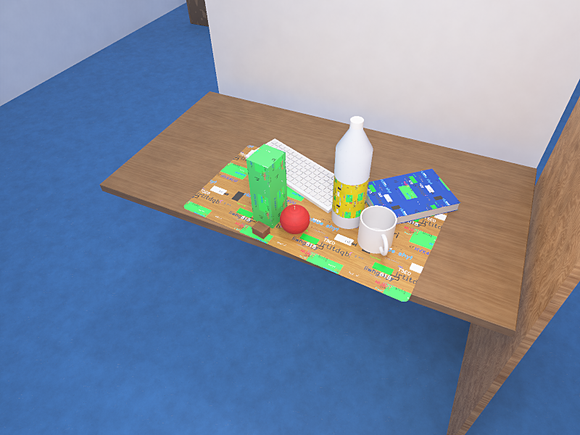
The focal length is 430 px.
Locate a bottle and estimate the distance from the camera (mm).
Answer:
(351, 175), 1035 mm

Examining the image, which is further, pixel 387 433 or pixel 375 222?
pixel 387 433

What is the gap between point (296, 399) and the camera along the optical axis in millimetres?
1628

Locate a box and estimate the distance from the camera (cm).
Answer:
(267, 184), 106.3 cm

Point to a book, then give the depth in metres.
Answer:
(412, 196), 1.209 metres

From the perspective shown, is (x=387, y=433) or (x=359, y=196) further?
(x=387, y=433)

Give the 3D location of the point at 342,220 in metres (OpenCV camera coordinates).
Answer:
(0.139, 0.007, 1.147)

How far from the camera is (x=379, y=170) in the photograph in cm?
133.5

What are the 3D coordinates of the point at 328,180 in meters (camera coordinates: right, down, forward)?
(0.115, -0.111, 1.287)

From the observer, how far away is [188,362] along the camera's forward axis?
5.712 ft

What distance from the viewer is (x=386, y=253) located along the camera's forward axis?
3.434 feet

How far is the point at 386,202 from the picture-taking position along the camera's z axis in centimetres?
119.3

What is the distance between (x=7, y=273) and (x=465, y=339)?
2114 mm

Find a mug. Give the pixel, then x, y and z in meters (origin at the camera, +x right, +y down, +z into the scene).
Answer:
(379,222), at (0.236, 0.014, 1.143)

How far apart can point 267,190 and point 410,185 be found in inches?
17.11

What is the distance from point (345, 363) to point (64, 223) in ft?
5.360

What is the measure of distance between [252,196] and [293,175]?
0.700ft

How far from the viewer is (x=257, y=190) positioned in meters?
1.103

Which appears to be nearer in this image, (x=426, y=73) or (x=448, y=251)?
(x=448, y=251)

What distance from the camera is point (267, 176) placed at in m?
1.043

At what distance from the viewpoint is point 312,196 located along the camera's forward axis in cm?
123.8
